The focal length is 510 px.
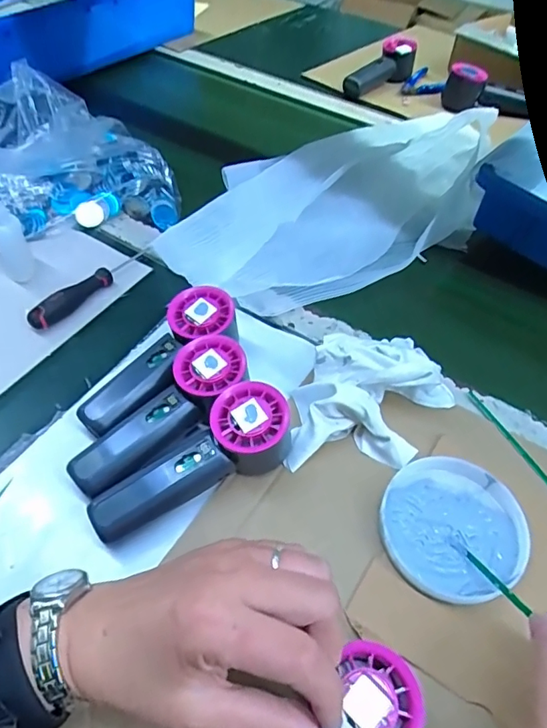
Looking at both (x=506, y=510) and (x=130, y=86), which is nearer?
(x=506, y=510)

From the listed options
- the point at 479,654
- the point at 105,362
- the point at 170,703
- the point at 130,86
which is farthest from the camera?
the point at 130,86

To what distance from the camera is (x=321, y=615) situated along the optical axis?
0.233 metres

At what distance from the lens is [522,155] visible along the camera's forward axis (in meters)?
0.561

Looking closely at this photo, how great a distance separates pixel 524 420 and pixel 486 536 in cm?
12.6

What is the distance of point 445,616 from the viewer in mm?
359

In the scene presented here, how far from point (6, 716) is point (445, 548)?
10.92 inches

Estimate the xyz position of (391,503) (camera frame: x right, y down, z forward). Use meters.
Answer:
(0.086, 0.103, 0.371)

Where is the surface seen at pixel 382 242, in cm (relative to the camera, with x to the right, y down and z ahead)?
(12.5, -13.9, 57.7)

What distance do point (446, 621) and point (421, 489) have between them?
91 mm

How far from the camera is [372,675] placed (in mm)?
270

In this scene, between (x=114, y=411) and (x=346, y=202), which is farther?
(x=346, y=202)

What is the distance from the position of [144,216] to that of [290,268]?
0.638 ft

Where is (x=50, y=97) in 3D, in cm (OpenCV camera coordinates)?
(-25.9, -31.0, 58.7)

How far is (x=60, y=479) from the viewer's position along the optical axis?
0.390m

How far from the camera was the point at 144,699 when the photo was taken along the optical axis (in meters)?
0.228

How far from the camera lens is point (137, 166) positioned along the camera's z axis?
0.616 metres

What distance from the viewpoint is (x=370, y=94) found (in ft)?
2.776

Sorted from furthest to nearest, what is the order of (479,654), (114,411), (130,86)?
(130,86) → (114,411) → (479,654)

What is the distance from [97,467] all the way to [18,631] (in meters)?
0.126

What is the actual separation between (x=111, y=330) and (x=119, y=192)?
0.640ft

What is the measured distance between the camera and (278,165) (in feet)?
1.978
